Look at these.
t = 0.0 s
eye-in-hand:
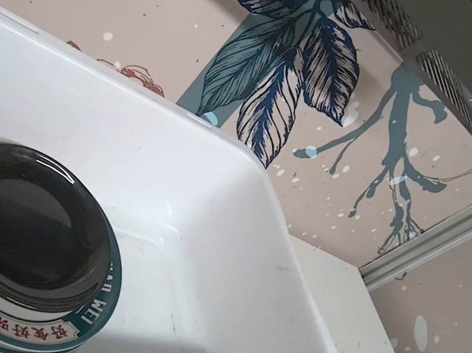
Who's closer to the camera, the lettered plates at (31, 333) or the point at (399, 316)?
lettered plates at (31, 333)
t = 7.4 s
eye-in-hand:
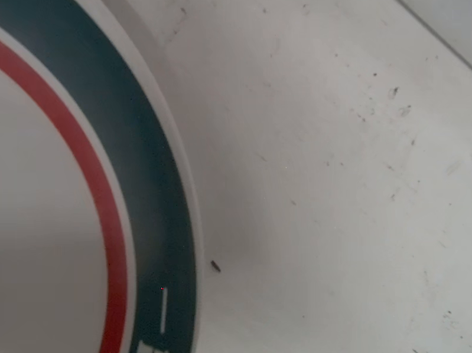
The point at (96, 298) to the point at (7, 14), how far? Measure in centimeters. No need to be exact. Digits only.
7
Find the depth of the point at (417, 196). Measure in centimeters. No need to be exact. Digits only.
15
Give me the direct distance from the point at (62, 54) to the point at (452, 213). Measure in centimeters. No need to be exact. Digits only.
14
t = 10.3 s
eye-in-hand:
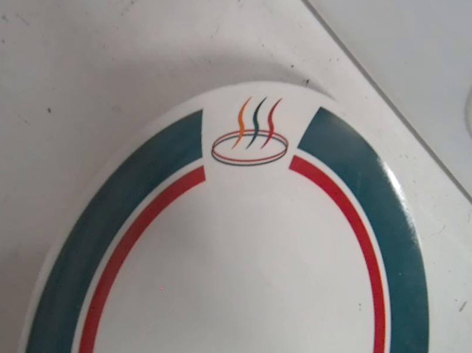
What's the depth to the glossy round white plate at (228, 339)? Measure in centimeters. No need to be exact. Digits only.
15
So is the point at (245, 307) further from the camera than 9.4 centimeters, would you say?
yes
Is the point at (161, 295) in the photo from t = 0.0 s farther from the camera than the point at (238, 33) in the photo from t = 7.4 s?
yes
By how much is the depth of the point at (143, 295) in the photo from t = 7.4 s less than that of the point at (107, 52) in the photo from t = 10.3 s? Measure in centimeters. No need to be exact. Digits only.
2
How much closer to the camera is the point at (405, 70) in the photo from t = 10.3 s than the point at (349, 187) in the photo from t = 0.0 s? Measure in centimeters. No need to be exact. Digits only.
62
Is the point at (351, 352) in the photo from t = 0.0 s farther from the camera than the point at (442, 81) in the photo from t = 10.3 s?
yes
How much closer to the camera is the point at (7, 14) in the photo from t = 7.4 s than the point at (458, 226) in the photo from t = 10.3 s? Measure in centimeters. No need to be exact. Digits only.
15
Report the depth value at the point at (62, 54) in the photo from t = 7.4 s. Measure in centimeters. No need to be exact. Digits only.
9
